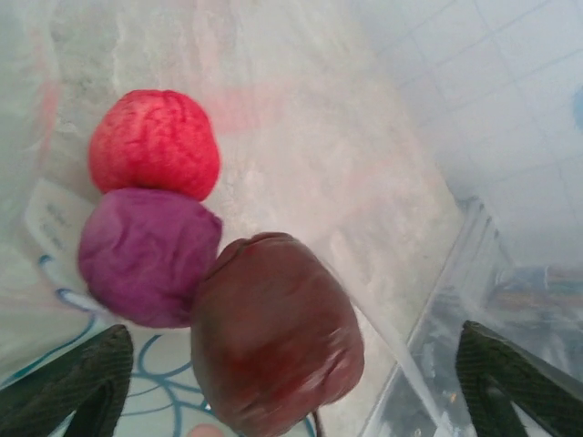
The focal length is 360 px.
(1) On the wrist camera, does the arm need to shift up or down to be pointed dead at the rough red toy ball?
Solution: up
(2) Please report the left/right offset of the rough red toy ball from the gripper. (in inches) Round it. Spell it out.
Solution: left three inches
(3) What depth does the camera see the rough red toy ball at in inches? Round it. Spell it out.
Solution: seven inches
